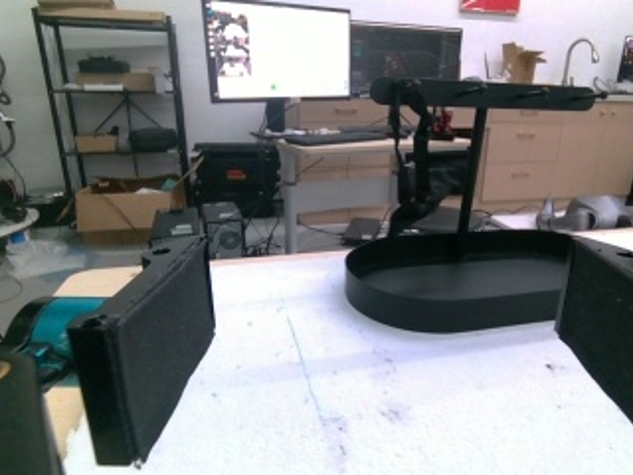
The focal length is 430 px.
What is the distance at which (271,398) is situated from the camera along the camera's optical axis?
0.892 ft

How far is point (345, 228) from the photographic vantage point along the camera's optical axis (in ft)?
9.192

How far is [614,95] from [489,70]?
0.901m

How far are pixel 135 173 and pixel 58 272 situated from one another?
3.590ft

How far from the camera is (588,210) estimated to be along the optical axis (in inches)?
88.29

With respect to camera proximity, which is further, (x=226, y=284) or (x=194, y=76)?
(x=194, y=76)

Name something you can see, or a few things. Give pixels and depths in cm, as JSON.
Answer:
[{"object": "tray", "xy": [463, 284], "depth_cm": 43.1}]

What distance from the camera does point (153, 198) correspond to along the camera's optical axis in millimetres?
2378

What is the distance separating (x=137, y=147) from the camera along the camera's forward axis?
279.2 centimetres

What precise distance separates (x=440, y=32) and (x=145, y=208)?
1.738 metres

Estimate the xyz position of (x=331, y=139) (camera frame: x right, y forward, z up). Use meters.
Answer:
(0.058, 1.632, 0.372)

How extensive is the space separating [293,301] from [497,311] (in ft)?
0.581

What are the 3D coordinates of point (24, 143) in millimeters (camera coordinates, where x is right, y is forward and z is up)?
(-1851, 2829, 598)

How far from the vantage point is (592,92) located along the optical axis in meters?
0.430

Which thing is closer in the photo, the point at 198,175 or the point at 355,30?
the point at 355,30

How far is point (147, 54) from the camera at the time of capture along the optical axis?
287.5cm

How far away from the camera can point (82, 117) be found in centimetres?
293.5

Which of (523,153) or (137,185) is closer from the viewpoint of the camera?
(137,185)
